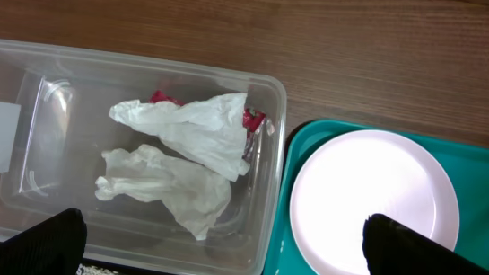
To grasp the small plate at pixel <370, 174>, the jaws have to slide right.
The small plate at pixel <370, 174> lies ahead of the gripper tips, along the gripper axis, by 8 inches.
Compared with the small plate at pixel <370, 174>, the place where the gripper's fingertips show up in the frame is lower.
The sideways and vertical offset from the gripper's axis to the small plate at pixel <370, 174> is 7 inches right and 5 inches down.
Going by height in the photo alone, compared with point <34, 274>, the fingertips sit higher.
